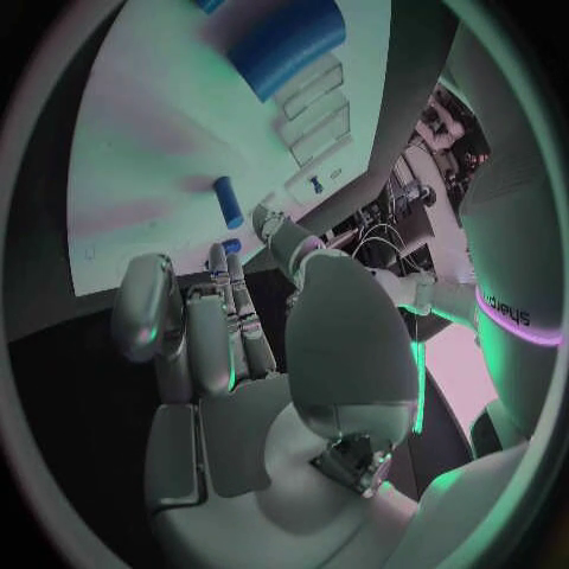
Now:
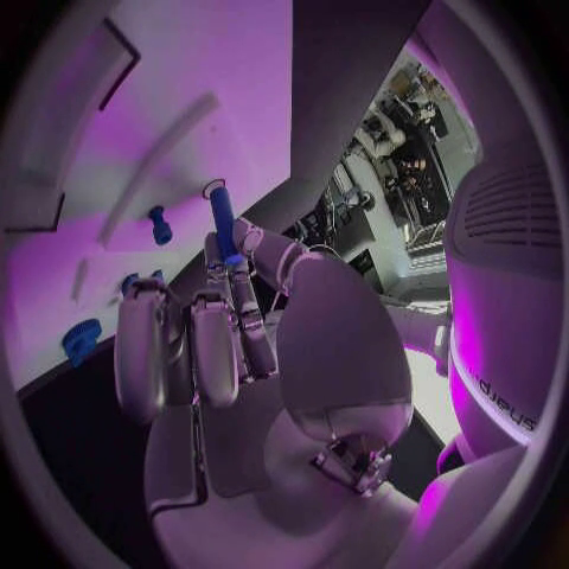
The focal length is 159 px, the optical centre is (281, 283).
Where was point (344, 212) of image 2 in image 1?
[404, 205]
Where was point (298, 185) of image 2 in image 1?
[370, 176]
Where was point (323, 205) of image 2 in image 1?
[385, 196]
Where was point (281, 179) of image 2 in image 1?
[362, 172]
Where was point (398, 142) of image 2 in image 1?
[457, 135]
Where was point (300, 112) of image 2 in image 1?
[377, 137]
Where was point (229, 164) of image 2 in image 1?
[345, 162]
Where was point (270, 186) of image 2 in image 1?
[356, 176]
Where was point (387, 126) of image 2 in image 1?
[444, 117]
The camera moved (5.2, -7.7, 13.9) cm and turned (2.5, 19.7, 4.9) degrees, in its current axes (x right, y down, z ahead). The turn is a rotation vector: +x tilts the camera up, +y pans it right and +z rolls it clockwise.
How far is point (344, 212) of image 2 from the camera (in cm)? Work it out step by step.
Match in image 1: (404, 205)
Lens distortion: too large to triangulate
Depth by eye ≈ 139.6 cm
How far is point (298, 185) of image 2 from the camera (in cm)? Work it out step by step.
Match in image 1: (370, 176)
Lens distortion: too large to triangulate
Depth by eye ≈ 28.2 cm
